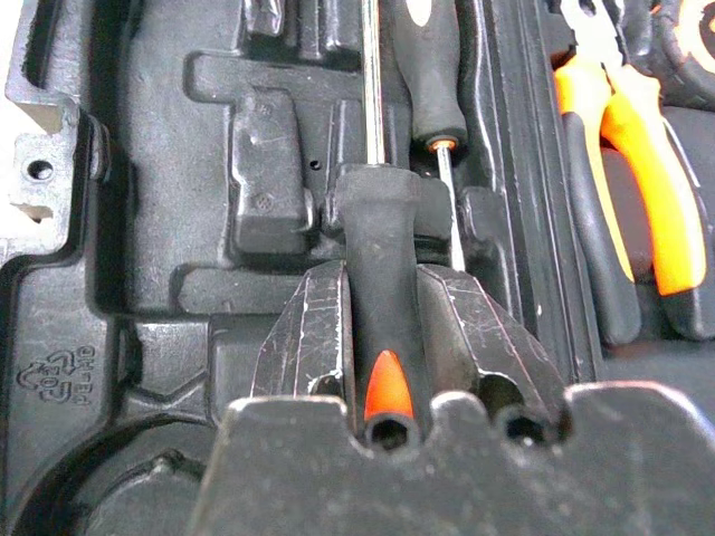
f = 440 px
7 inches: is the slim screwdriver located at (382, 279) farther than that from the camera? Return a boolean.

false

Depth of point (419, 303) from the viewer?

4.1 inches

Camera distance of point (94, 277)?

4.1 inches

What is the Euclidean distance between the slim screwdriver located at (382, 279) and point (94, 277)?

2.7 inches

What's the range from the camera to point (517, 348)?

2.8 inches

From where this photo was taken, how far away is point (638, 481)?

1.8 inches

